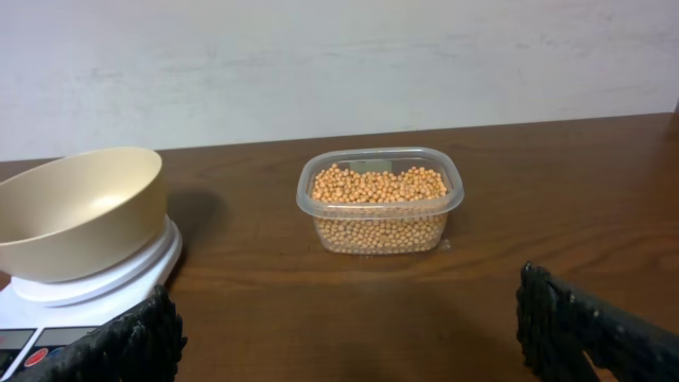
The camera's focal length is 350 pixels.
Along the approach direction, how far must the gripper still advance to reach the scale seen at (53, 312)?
about 15.0 cm
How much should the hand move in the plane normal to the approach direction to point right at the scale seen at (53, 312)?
left: 24.5 cm and down: 14.8 cm
